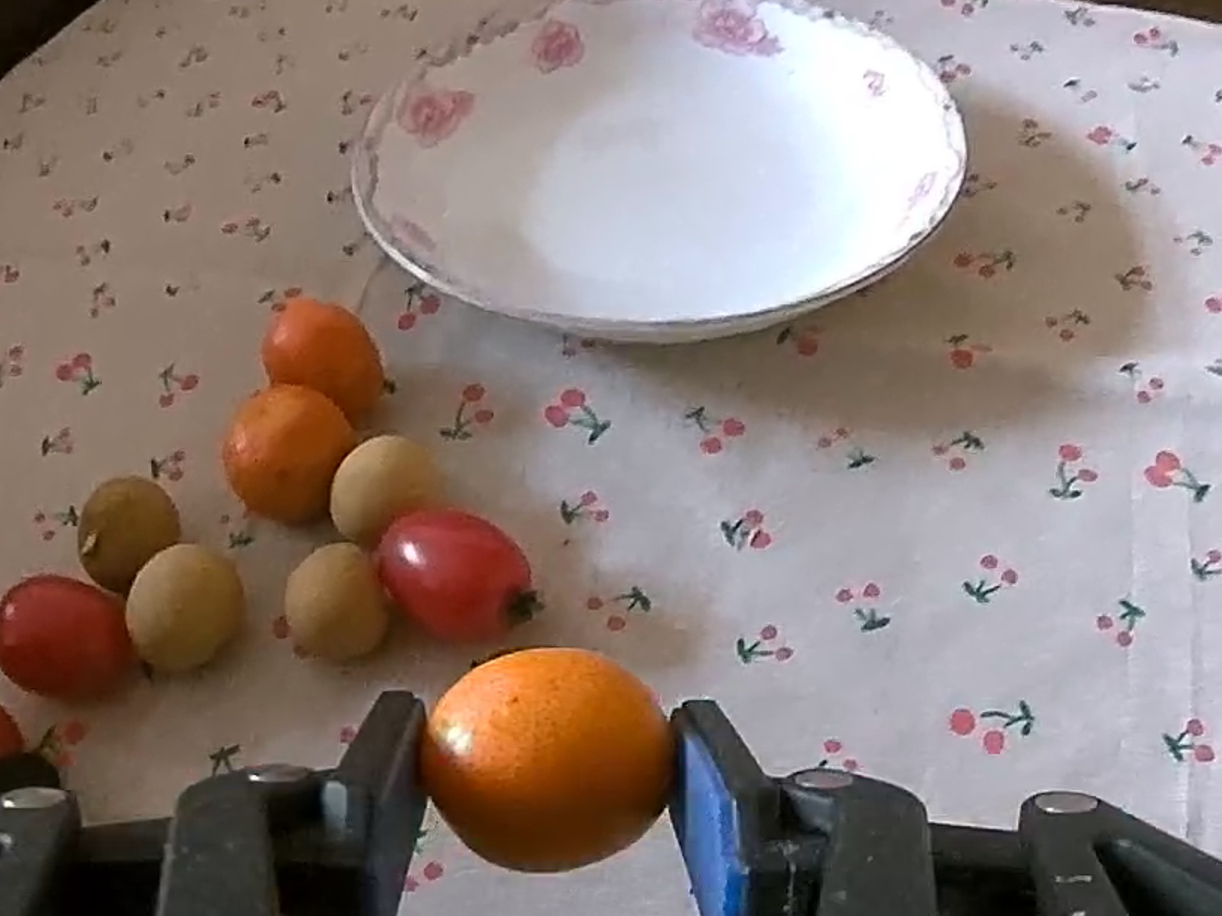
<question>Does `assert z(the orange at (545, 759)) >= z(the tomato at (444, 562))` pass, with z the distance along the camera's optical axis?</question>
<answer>no</answer>
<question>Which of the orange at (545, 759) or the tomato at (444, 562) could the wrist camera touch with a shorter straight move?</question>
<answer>the orange</answer>
